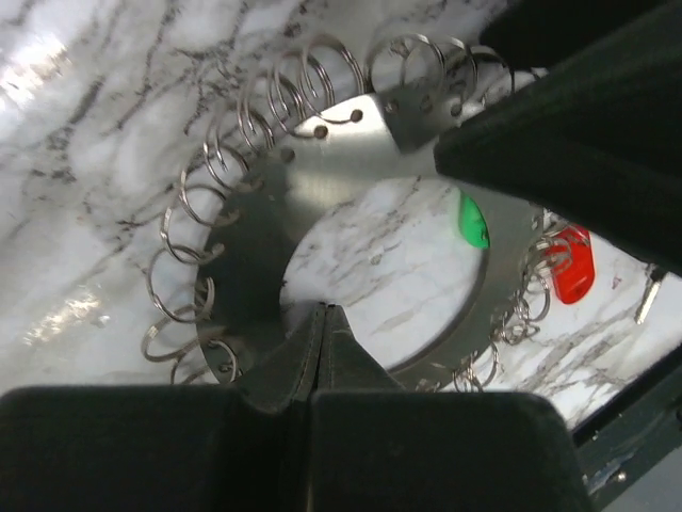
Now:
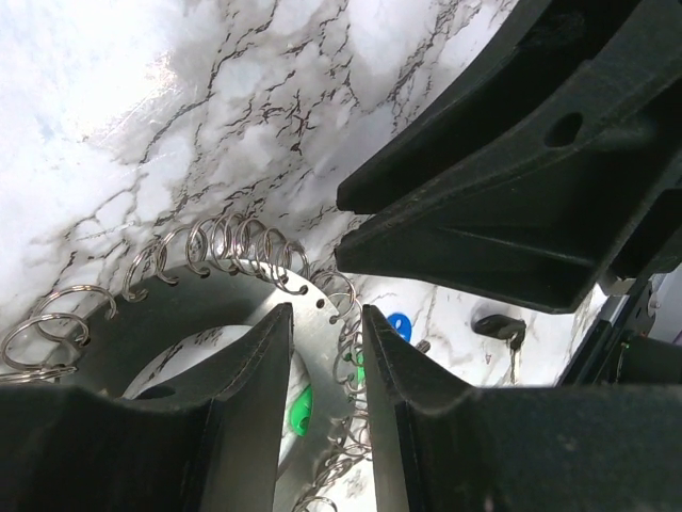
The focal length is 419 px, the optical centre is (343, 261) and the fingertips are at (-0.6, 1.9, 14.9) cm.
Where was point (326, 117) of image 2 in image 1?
out of view
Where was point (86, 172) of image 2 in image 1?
out of view
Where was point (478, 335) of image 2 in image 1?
[616, 249]
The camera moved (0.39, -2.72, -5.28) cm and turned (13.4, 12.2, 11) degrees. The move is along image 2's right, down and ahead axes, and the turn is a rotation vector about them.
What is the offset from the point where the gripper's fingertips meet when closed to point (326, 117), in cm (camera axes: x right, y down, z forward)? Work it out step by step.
In image 1: out of view, so can't triangulate
Depth by eye ≈ 18.7 cm
Right of the camera = (x - centre x) * depth / focal length = (326 - 343) * 18.7 / 419 = -0.8 cm
Down from the camera = (y - centre y) * depth / focal length = (117 - 261) * 18.7 / 419 = -6.4 cm
From the fingertips = (right, down, depth) - fingertips = (-0.8, -6.4, 18.7) - (-0.6, 1.9, 14.9) = (-0.2, -8.3, 3.8) cm
Between the fingers? no
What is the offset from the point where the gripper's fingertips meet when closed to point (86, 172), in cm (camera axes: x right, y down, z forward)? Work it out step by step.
In image 1: out of view, so can't triangulate
Depth by eye ≈ 13.4 cm
Right of the camera = (x - centre x) * depth / focal length = (86 - 343) * 13.4 / 419 = -8.2 cm
Down from the camera = (y - centre y) * depth / focal length = (172 - 261) * 13.4 / 419 = -2.8 cm
From the fingertips = (right, down, depth) - fingertips = (-8.2, -2.8, 13.4) - (-0.6, 1.9, 14.9) = (-7.6, -4.7, -1.5) cm
Between the fingers? no
